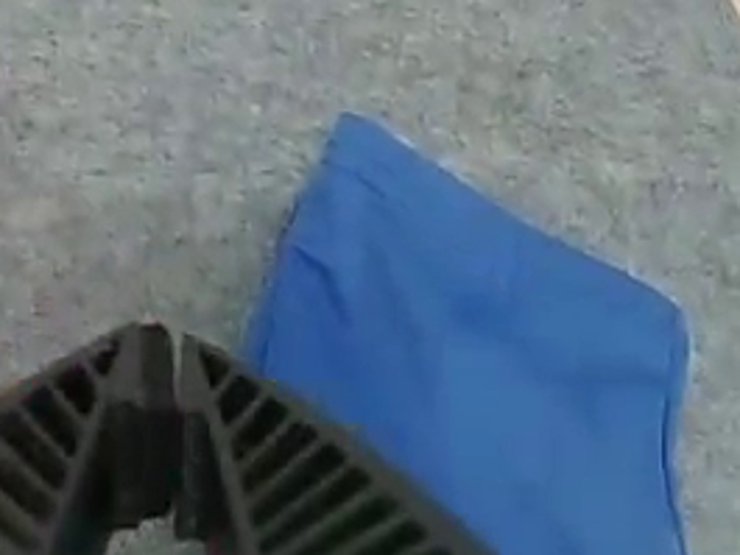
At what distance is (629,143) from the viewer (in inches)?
20.23

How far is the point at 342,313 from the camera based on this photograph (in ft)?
1.273

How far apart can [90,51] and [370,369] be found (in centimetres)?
14.6

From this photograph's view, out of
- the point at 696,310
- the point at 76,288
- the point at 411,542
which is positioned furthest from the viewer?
the point at 696,310

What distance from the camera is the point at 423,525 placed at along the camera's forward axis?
0.337ft

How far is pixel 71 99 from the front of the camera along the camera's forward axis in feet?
1.344

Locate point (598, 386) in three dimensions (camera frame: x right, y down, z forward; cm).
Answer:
(7.4, 3.5, 43.0)

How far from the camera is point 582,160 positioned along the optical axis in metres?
0.498

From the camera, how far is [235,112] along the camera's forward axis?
43.6cm

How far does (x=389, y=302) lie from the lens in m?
0.397

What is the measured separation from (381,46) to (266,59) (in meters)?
0.051

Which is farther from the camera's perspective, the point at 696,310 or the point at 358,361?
the point at 696,310

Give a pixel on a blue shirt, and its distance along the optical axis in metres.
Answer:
[515, 383], 0.411 metres

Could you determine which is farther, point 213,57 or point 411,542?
point 213,57

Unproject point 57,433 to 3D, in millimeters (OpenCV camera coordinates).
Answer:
(-30, 15, 120)

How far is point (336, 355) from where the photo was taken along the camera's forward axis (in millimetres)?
381

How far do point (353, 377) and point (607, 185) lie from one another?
0.544 ft

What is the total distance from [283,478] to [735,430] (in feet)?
1.266
